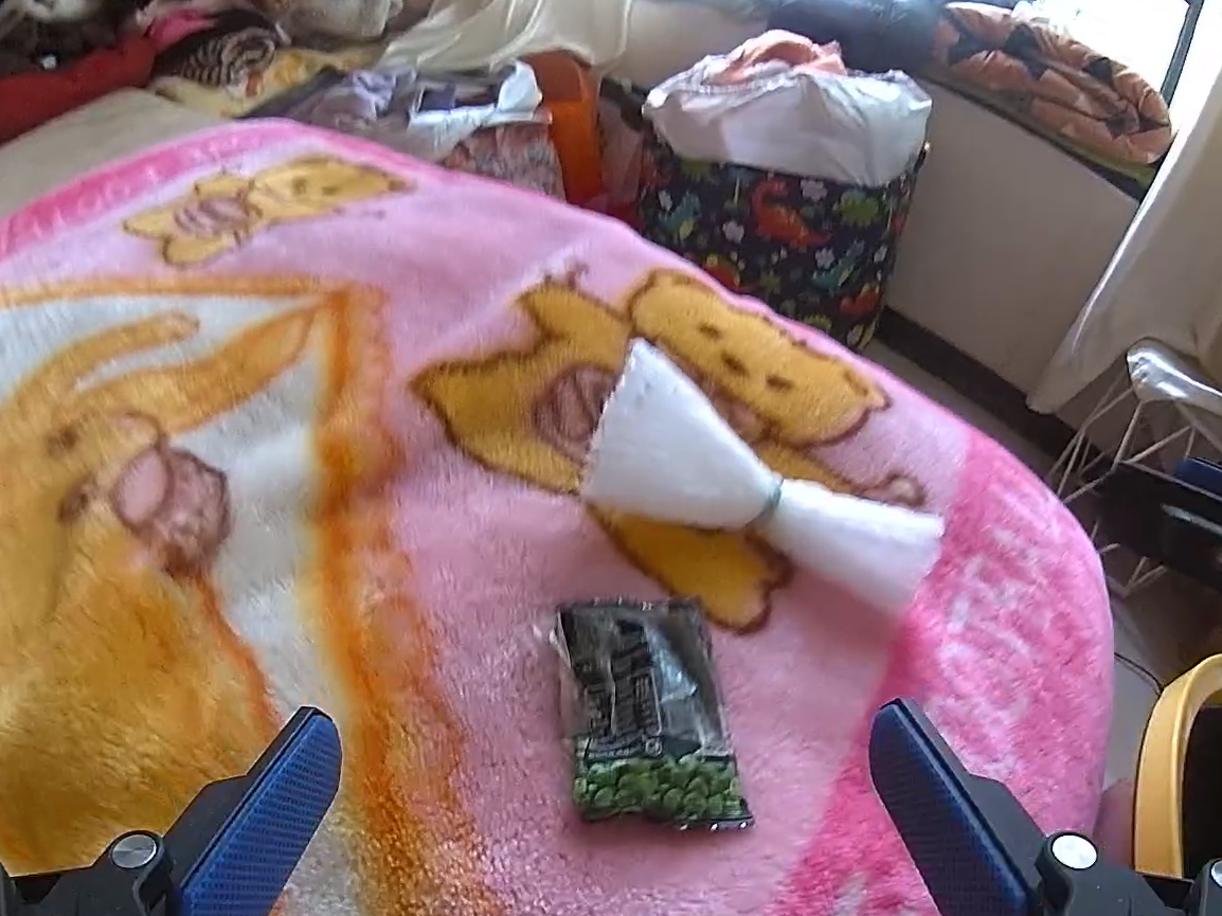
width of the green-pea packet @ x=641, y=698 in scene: 4.4 centimetres
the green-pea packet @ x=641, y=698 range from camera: 18.0 centimetres
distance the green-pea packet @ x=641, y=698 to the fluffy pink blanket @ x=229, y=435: 18.9 centimetres
